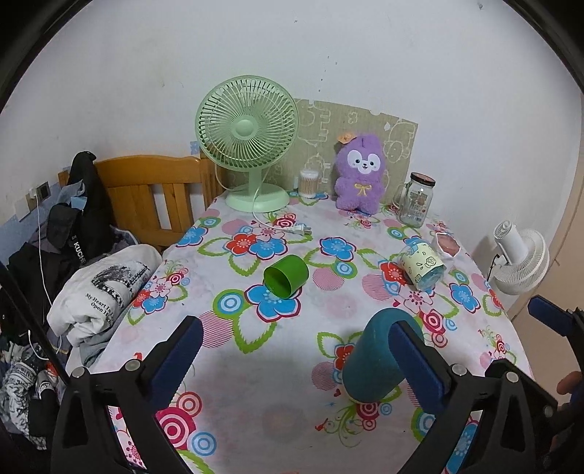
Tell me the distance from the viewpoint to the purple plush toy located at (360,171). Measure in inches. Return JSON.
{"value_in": 21.2}
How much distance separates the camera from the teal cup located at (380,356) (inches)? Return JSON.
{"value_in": 6.2}
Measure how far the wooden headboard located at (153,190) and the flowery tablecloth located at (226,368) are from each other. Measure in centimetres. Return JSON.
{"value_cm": 73.1}
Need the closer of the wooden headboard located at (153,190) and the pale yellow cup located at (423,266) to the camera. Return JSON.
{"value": "pale yellow cup"}
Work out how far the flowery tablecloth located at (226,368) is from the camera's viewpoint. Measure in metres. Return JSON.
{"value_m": 0.231}
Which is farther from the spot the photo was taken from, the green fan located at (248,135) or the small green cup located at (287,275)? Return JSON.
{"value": "green fan"}
